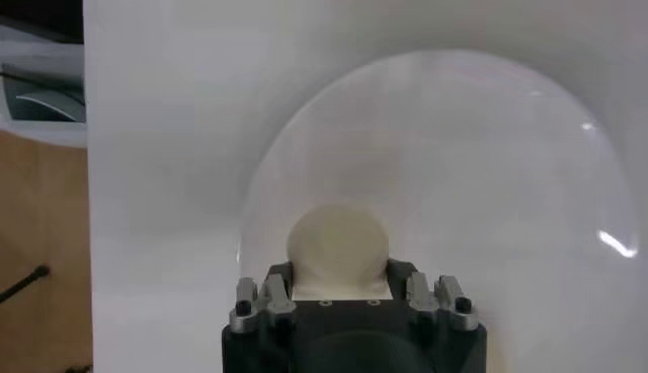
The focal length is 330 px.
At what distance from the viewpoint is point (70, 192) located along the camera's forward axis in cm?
97.1

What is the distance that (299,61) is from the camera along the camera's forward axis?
0.260m

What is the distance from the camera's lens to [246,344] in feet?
0.460

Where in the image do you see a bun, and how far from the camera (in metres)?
[337, 248], 0.221 metres

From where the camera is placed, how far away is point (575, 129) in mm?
255

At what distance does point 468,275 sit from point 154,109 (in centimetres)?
28.5

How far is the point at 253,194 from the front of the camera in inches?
9.63

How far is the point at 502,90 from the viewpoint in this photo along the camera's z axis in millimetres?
253

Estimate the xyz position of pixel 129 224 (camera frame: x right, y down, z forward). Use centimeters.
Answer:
(-15.6, 2.5, 26.3)

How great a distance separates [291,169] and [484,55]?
0.544 feet

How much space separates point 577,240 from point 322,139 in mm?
229

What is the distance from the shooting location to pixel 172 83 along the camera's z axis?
0.842ft

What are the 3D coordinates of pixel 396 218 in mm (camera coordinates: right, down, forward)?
(56, 21, 270)

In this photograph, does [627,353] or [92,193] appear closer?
[92,193]

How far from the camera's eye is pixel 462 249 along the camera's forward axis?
0.275m

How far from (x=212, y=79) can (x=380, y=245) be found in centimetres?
17.8

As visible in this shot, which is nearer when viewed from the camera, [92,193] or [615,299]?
[92,193]

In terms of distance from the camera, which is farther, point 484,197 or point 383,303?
point 484,197
